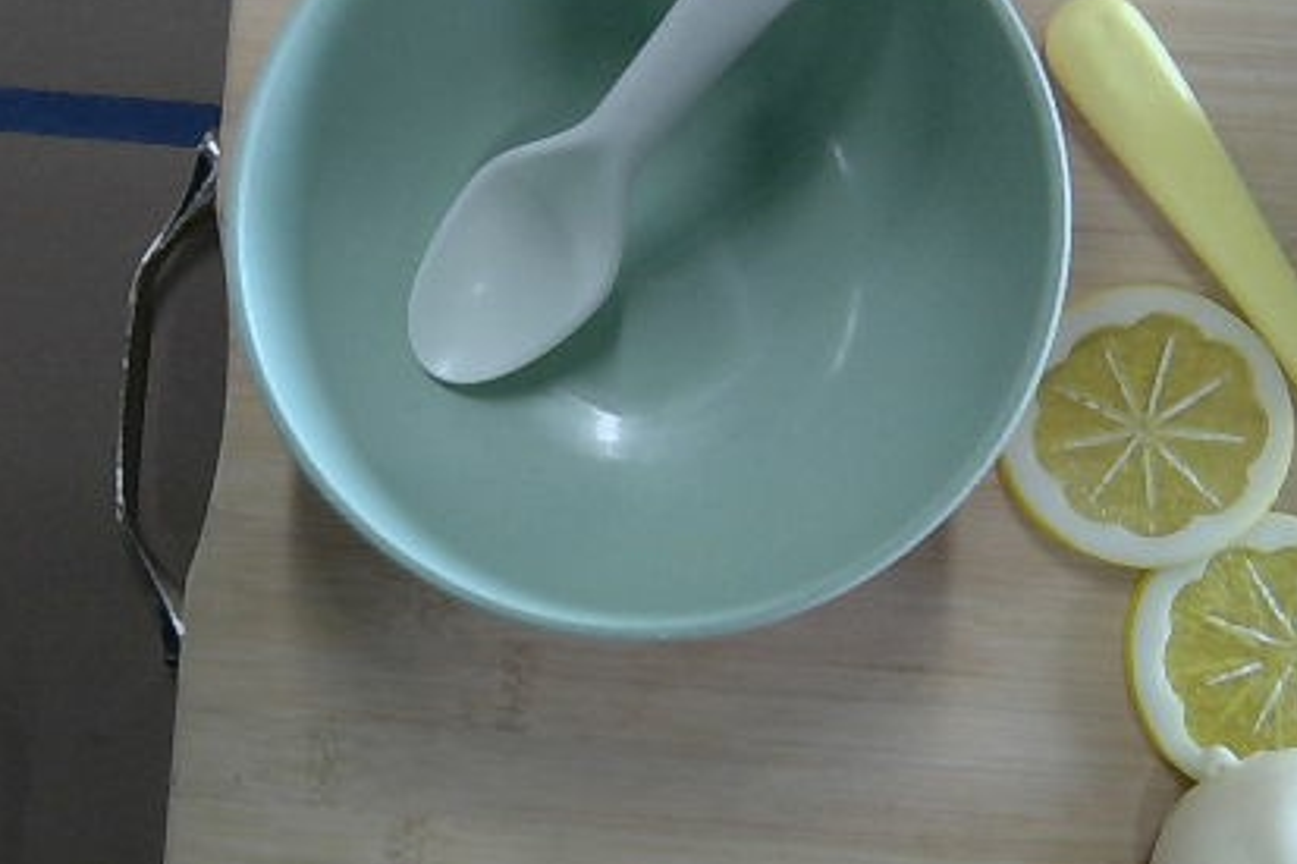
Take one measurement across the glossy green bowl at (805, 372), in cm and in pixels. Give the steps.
Real size ≈ 13.5 cm
Edges: (283, 33), (1011, 422)
Apparent size = √((1011 - 283)² + (422 - 33)²) = 825 px
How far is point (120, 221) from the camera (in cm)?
32.5
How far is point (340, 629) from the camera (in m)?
0.31
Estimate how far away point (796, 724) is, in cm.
30.3
